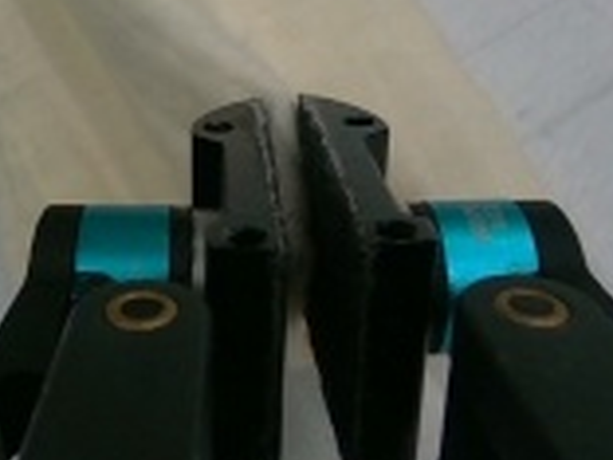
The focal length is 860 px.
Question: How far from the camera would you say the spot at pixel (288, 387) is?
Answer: 119 mm

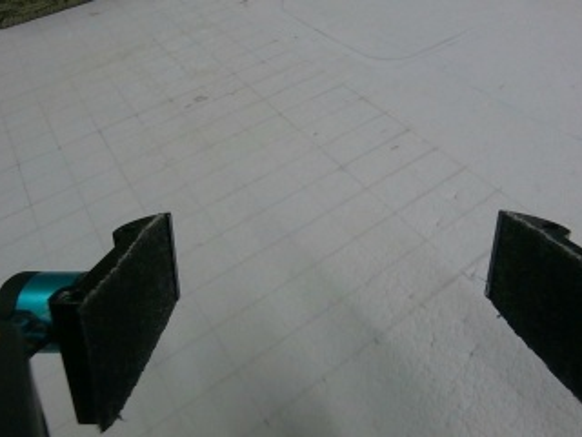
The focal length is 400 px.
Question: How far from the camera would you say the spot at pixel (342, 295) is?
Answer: 158 mm

